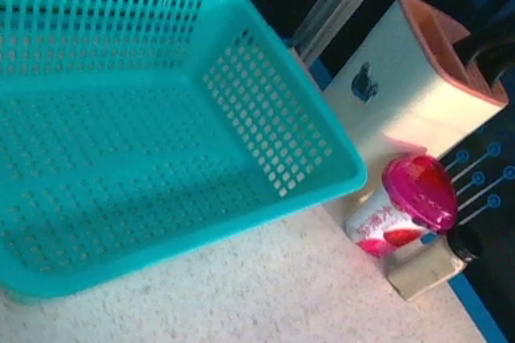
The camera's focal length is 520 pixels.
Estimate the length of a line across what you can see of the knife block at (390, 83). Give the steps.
Actual size ≈ 15.1 cm
Edge pixels: (365, 42), (435, 156)
Size in the image = sqrt((435 - 365)^2 + (156 - 42)^2) = 134 px
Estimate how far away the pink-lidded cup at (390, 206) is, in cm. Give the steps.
Actual size ≈ 13.0 cm
Edge pixels: (344, 225), (452, 182)
Size in the image = sqrt((452 - 344)^2 + (225 - 182)^2) = 116 px
Distance = focal length * actual size / size in the image = 520 * 13.0 / 116 = 58.3 cm
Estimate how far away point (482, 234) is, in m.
0.70
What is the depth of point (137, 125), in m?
0.51
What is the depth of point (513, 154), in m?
0.65
